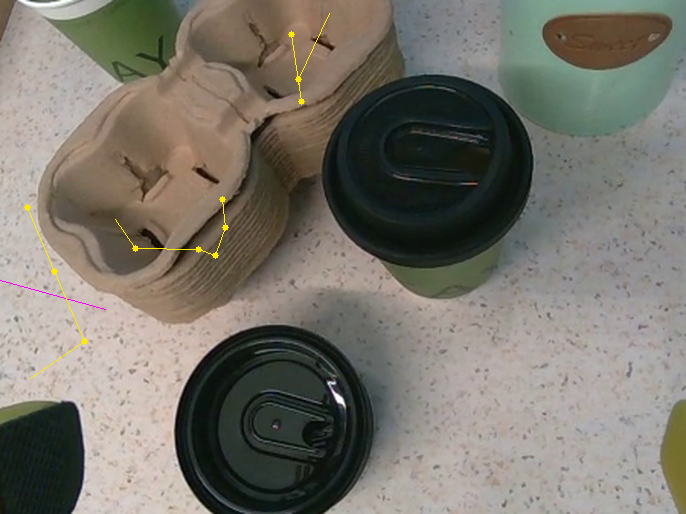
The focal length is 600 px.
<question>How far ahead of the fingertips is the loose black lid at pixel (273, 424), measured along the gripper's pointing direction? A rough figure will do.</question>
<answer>143 mm</answer>
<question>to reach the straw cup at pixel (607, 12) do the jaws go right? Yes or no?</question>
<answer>yes</answer>
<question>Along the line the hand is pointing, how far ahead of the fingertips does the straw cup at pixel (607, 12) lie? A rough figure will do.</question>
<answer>218 mm</answer>
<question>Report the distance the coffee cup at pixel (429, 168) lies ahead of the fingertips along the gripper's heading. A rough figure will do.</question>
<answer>157 mm</answer>
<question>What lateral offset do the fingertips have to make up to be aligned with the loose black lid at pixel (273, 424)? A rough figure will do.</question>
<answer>42 mm left</answer>
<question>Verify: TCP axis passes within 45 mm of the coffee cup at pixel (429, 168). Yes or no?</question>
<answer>yes</answer>
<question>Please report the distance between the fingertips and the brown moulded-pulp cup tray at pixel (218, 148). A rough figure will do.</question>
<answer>232 mm</answer>
